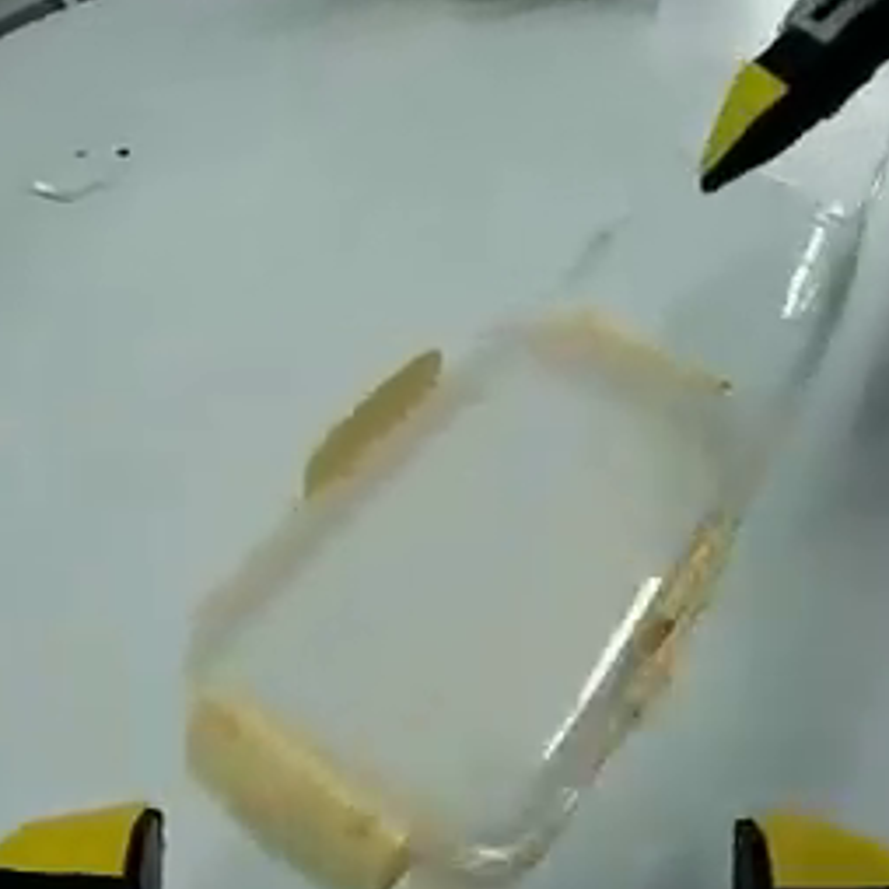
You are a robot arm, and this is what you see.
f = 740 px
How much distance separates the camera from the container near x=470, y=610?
204 mm or so.
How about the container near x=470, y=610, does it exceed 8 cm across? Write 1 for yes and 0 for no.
1
